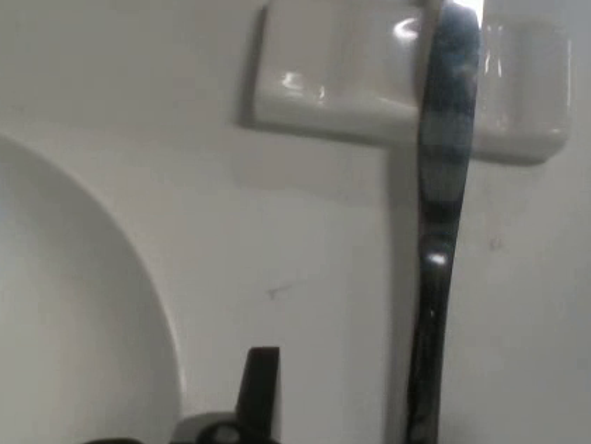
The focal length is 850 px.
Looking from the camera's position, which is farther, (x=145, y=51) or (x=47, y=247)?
(x=145, y=51)

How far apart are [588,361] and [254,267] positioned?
11.4cm

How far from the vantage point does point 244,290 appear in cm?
27.6

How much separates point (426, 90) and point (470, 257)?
0.058m

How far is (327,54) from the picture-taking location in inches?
10.75

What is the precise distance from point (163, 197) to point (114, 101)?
0.120 feet

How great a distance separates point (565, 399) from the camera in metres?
0.276

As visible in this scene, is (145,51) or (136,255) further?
(145,51)

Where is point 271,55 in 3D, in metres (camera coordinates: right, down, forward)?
(-0.008, -0.053, 0.271)

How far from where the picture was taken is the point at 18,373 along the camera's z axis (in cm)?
25.9

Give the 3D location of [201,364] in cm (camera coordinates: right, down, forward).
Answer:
(-3.0, 4.6, 27.1)

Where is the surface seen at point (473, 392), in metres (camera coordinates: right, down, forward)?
(0.058, 0.055, 0.275)

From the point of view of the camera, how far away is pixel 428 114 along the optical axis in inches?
10.58

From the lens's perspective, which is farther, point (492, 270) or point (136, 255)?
point (492, 270)

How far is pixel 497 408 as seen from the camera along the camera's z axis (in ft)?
0.900

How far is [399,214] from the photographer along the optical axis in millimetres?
284

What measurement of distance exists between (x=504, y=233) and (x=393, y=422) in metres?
0.073

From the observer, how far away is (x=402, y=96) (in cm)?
27.1

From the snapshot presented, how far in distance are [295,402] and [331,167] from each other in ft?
0.258

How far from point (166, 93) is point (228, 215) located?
47 millimetres

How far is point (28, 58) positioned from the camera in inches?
11.26
